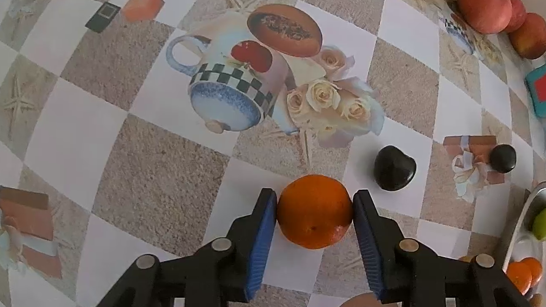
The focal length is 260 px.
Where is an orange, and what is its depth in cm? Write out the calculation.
Pixel: (315, 210)
Edge pixels: (279, 226), (349, 197)
Apparent span = √((349 - 279)² + (226 - 197)²) = 76 px
Actual span ≈ 3.5 cm
Distance = focal length × actual span / apparent span = 260 × 3.5 / 76 = 12.0 cm
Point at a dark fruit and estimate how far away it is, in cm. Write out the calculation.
Pixel: (395, 168)
Edge pixels: (380, 187), (403, 153)
Apparent span = √((403 - 380)² + (187 - 153)²) = 41 px
Actual span ≈ 2.4 cm
Distance = focal length × actual span / apparent span = 260 × 2.4 / 41 = 15.2 cm
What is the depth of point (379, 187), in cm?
16.1
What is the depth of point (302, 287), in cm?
12.8
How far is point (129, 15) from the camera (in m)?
0.132
